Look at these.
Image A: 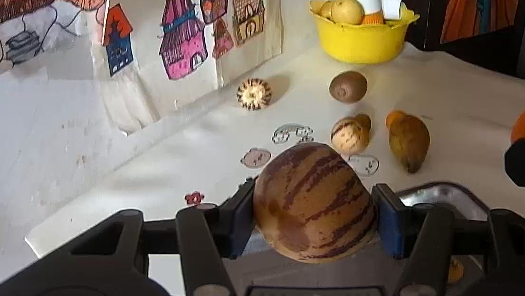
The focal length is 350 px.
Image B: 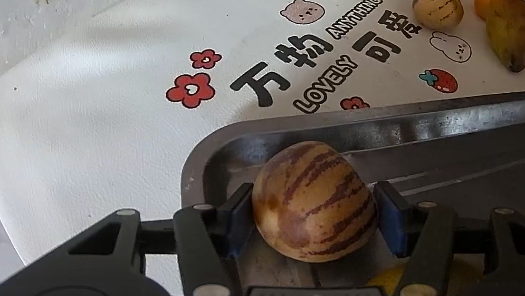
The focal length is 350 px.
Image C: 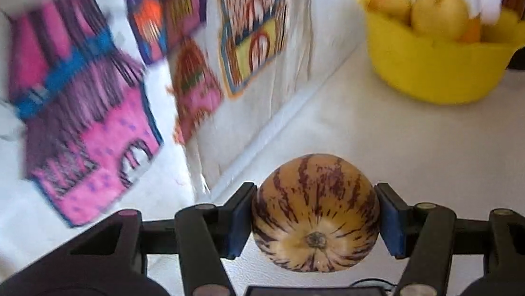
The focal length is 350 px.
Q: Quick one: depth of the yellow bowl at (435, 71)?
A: 13.3 inches
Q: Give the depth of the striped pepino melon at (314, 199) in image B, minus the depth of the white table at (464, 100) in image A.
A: -18.0 inches
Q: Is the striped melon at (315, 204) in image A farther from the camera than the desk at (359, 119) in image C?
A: No
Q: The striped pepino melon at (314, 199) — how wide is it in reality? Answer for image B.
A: 1.7 inches
